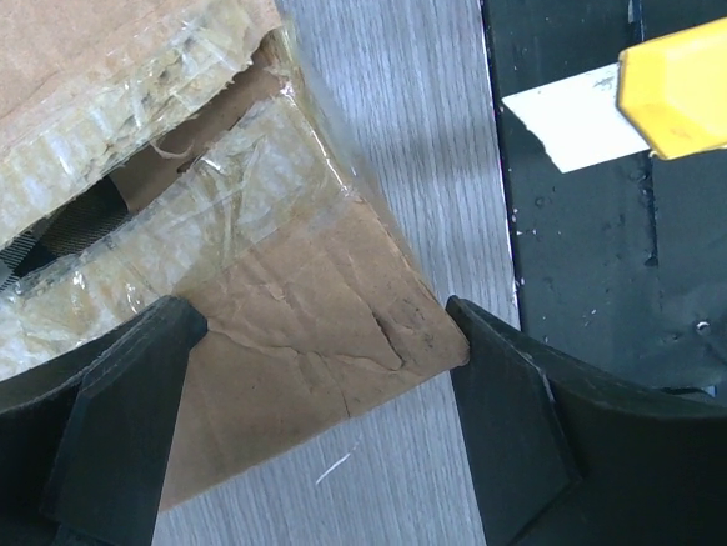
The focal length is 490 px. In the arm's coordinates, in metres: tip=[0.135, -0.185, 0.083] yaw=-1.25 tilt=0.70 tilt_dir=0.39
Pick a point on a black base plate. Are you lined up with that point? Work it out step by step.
Black base plate: pixel (577, 259)
Going straight down, the gripper lands at: (317, 308)
Offset right in the image ≈ 0.113 m
Offset up in the image ≈ 0.000 m
Image right, in the arm's axes = (cos(yaw), sin(yaw)) = (cos(-1.25), sin(-1.25)) = (0.315, -0.949)
Image up, in the arm's axes = (-sin(yaw), cos(yaw)) = (0.949, 0.315)
Move = offset right × image right + offset up × image up = 0.113 × (0.315, -0.949) + 0.000 × (0.949, 0.315) = (0.036, -0.107) m
New position = tip + move = (0.135, -0.185) + (0.036, -0.107) = (0.171, -0.292) m
Length of the move = √(0.036² + (-0.107)²) = 0.113 m
Lined up (within 0.02 m)? 0.113 ≥ 0.02, so no
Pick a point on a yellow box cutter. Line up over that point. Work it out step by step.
Yellow box cutter: pixel (677, 103)
Going straight down, the gripper lands at: (317, 308)
Offset right in the image ≈ 0.069 m
Offset up in the image ≈ 0.054 m
Image right, in the arm's axes = (cos(yaw), sin(yaw)) = (cos(-1.25), sin(-1.25)) = (0.315, -0.949)
Image up, in the arm's axes = (-sin(yaw), cos(yaw)) = (0.949, 0.315)
Move = offset right × image right + offset up × image up = 0.069 × (0.315, -0.949) + 0.054 × (0.949, 0.315) = (0.073, -0.048) m
New position = tip + move = (0.135, -0.185) + (0.073, -0.048) = (0.208, -0.233) m
Length of the move = √(0.073² + (-0.048)²) = 0.087 m
Lined up before the move (within 0.02 m)? 0.087 ≥ 0.02, so no
